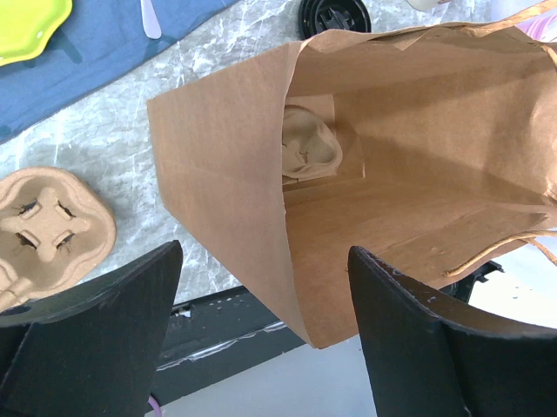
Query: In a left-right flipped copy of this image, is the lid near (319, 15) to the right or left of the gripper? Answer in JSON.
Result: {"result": "left"}
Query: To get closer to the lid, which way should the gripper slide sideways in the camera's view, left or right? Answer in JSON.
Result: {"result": "right"}
